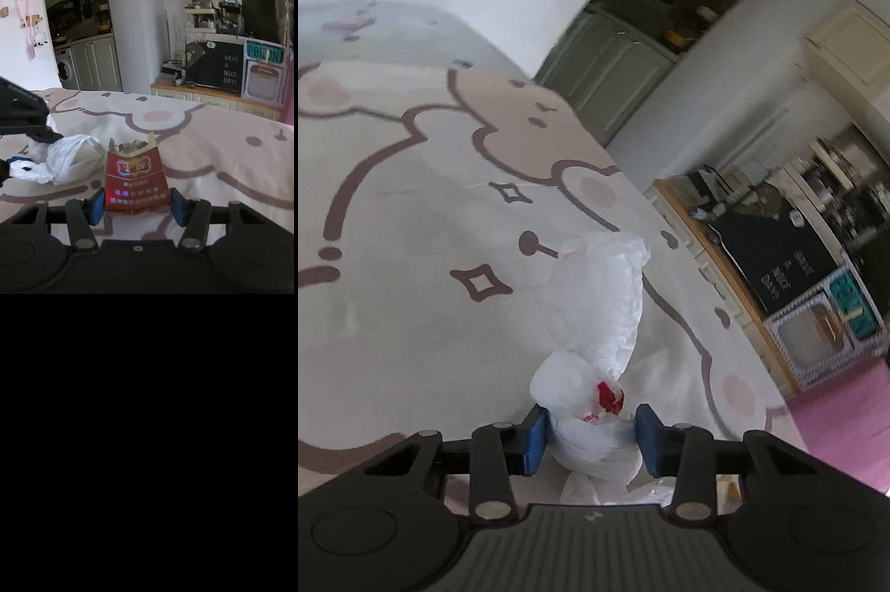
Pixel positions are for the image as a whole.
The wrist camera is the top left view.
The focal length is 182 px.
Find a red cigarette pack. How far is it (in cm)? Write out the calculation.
Location: (135, 177)
Edges: (104, 179), (163, 170)
Size in pixels = sqrt((163 - 104)^2 + (179 - 170)^2) = 60 px
True size: about 4.5 cm
Depth = focal length * true size / size in pixels = 182 * 4.5 / 60 = 13.7 cm
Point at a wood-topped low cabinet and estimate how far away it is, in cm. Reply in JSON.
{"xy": [213, 91], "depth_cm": 168.1}
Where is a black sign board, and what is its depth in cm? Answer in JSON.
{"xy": [215, 68], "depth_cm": 155.7}
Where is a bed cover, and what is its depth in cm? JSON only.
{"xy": [232, 153], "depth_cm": 20.6}
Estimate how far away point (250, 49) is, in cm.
119.5
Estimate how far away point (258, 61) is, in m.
1.195
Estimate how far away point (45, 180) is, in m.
0.179
